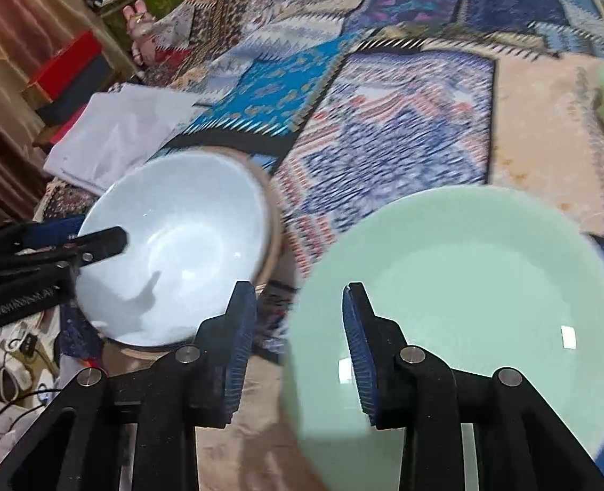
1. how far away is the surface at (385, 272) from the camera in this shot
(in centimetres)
~17.5 cm.
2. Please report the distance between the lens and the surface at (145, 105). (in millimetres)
~588 mm.
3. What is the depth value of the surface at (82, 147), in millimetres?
~594 mm.
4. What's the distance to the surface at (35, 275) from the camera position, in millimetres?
~117 mm.
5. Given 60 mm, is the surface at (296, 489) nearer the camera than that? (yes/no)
No.
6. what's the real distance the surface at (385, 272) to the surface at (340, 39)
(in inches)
~12.7 in.
